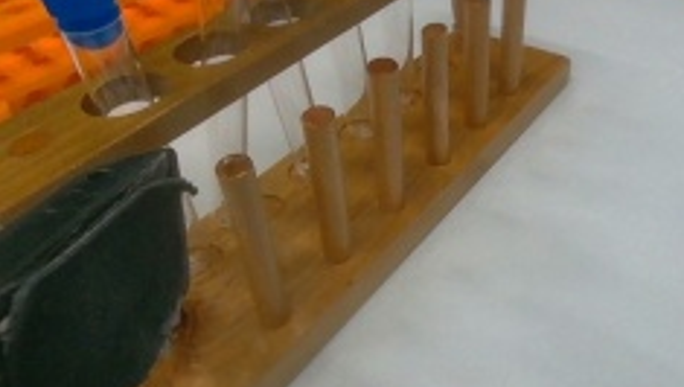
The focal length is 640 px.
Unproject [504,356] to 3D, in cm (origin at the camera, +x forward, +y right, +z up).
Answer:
(19.5, 5.1, -5.0)

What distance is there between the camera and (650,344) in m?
0.189

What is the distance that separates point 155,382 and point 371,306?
0.227 feet

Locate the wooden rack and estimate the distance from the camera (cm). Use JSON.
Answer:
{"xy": [376, 152], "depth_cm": 21.6}

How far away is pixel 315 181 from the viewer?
19.3cm

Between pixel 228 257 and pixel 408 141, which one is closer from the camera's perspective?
pixel 228 257

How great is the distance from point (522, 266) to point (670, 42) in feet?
0.633

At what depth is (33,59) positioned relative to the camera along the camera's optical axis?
342 mm

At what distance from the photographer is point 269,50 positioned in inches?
7.46

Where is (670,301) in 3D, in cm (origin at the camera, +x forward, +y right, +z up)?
(20.0, 10.9, -3.6)

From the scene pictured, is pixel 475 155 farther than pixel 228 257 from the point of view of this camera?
Yes

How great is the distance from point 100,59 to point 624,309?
17.2 centimetres

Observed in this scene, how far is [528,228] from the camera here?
0.236m

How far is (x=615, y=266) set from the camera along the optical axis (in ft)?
0.705

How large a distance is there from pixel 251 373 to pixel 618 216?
5.66 inches

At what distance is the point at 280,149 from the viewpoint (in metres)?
0.294

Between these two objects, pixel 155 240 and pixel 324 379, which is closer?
pixel 155 240

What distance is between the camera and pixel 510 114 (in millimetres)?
268
